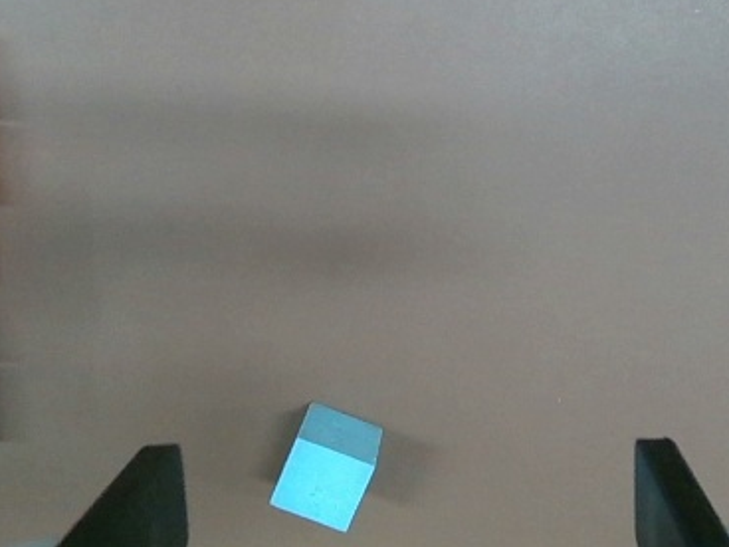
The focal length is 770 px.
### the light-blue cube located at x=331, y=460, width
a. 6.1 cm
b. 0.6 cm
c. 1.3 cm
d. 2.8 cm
a.

